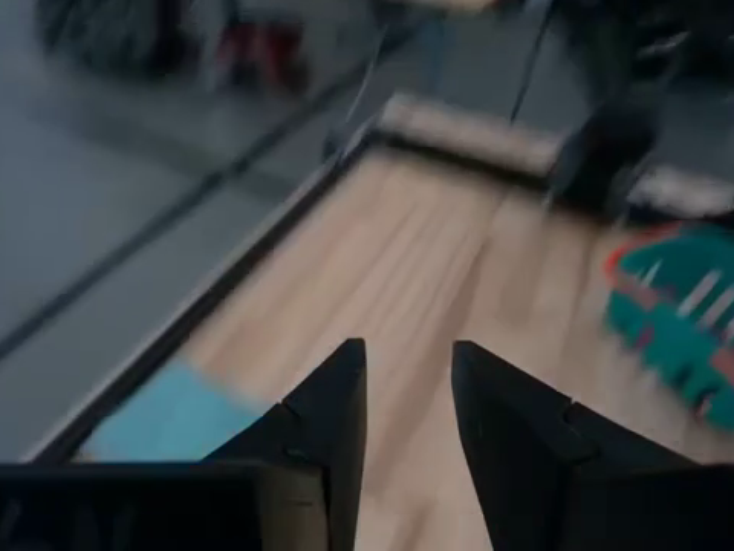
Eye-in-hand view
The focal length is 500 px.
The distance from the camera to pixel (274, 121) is 2.6 m.
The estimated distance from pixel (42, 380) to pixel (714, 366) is 1.7 m.
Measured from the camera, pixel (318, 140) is 2.5 m away.
